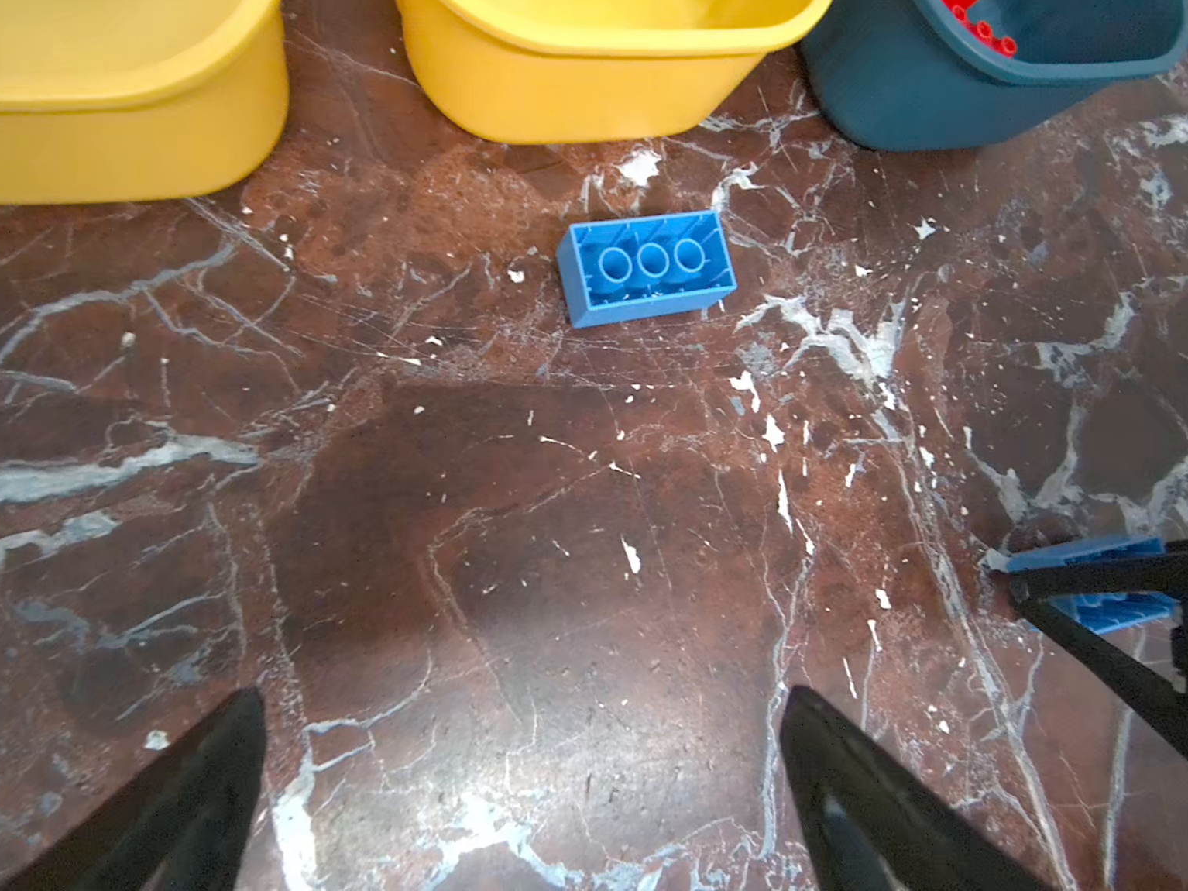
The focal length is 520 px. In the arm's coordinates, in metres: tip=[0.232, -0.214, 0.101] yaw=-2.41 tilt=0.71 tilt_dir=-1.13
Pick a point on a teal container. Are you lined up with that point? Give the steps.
Teal container: at (914, 88)
Where the gripper would land if lowered straight down: (452, 635)
Error right in the image ≈ 0.182 m
Error up in the image ≈ 0.205 m
Image right, in the arm's axes = (cos(yaw), sin(yaw)) = (cos(-2.41), sin(-2.41)) = (-0.744, -0.668)
Image up, in the arm's axes = (-sin(yaw), cos(yaw)) = (0.668, -0.744)
Move = error right × image right + error up × image up = 0.182 × (-0.744, -0.668) + 0.205 × (0.668, -0.744) = (0.002, -0.274) m
Target = tip + move = (0.232, -0.214) + (0.002, -0.274) = (0.234, -0.488) m
Length of the move = √(0.002² + (-0.274)²) = 0.274 m
Lined up (within 0.02 m)? 0.274 ≥ 0.02, so no
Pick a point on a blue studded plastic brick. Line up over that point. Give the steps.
Blue studded plastic brick: at (650, 266)
Where the gripper would land if lowered straight down: (452, 635)
Error right in the image ≈ 0.073 m
Error up in the image ≈ 0.131 m
Image right, in the arm's axes = (cos(yaw), sin(yaw)) = (cos(-2.41), sin(-2.41)) = (-0.744, -0.668)
Image up, in the arm's axes = (-sin(yaw), cos(yaw)) = (0.668, -0.744)
Move = error right × image right + error up × image up = 0.073 × (-0.744, -0.668) + 0.131 × (0.668, -0.744) = (0.033, -0.146) m
Target = tip + move = (0.232, -0.214) + (0.033, -0.146) = (0.265, -0.360) m
Length of the move = √(0.033² + (-0.146)²) = 0.150 m
Lined up before the move (within 0.02 m)? 0.150 ≥ 0.02, so no
